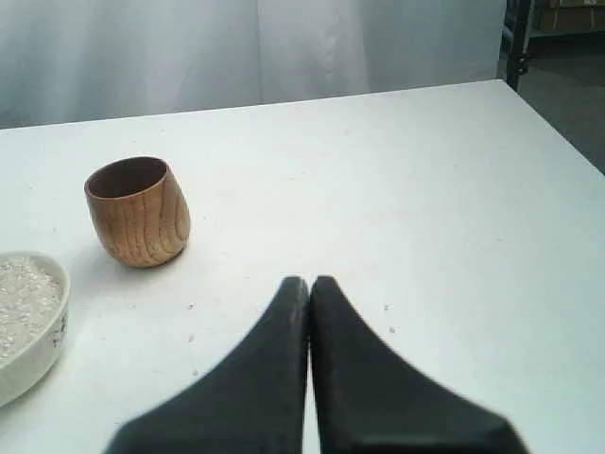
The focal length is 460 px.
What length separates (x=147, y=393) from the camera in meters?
0.307

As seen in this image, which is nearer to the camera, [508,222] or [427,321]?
[427,321]

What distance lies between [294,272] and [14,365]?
0.201 metres

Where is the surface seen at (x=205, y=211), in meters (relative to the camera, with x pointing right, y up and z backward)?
(-0.097, -0.004, -0.471)

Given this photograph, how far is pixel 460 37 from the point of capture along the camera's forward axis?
87.8cm

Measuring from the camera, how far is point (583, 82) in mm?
2403

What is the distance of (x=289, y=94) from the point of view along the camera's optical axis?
0.854 m

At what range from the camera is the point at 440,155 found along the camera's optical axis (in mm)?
522

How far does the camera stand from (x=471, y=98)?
636 mm

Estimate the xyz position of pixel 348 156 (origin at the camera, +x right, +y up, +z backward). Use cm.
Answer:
(5.4, 5.9, -53.8)

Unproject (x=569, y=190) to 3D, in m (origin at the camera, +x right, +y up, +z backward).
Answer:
(0.258, 0.016, -0.453)

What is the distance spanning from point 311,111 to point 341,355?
1.925 ft

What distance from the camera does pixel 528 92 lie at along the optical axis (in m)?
2.372

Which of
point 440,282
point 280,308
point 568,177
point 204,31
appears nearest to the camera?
point 280,308

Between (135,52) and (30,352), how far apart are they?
661mm

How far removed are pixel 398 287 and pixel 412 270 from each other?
2.3 cm

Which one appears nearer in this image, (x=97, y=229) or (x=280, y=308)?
(x=280, y=308)

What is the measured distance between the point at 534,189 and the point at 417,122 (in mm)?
180

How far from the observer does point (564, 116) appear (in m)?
2.127

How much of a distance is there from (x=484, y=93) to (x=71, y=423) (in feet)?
1.983

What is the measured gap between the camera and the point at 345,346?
0.086 m

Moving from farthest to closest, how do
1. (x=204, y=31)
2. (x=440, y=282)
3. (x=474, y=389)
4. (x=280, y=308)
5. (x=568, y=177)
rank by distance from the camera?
(x=204, y=31), (x=568, y=177), (x=440, y=282), (x=474, y=389), (x=280, y=308)
